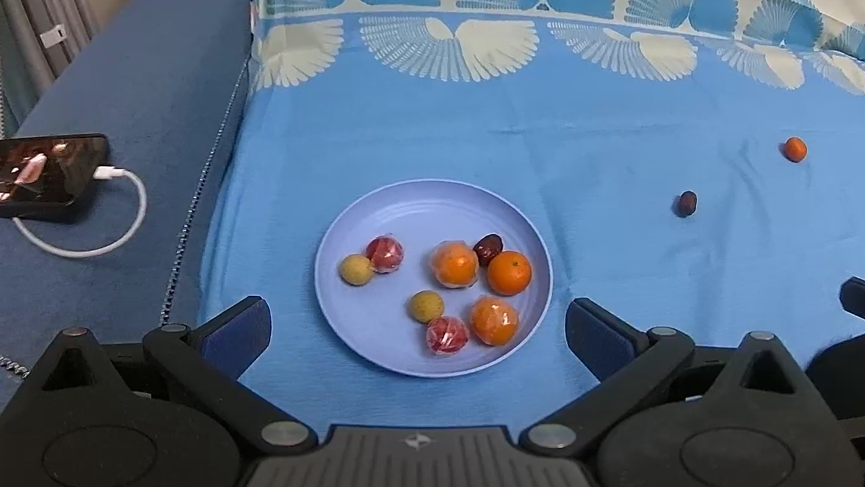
The lilac plate is approximately 0.20 m in width.
The blue fan-print sheet at (511, 82) appears at a camera distance of 0.60 m.
To fit around the small orange fruit at (511, 272), the fingers should spread 0.04 m.
Of the lilac plate and the small orange fruit at (511, 272), the one nearer the lens is the small orange fruit.
The Euclidean distance from the blue fan-print sheet at (511, 82) to the small orange fruit at (511, 272) measures 0.32 m.
